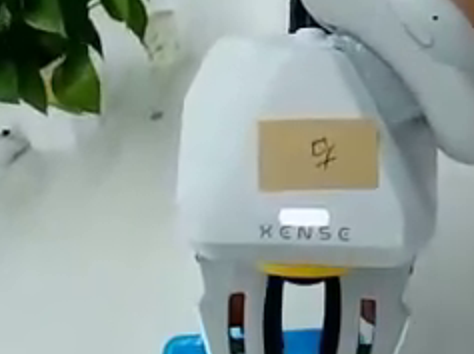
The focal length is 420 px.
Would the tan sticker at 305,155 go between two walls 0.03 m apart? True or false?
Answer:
true
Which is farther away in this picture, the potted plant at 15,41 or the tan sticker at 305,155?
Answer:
The potted plant is more distant.
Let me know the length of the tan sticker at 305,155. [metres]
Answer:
It's about 0.026 m long.
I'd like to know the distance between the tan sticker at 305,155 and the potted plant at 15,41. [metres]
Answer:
Estimated: 0.424 m.
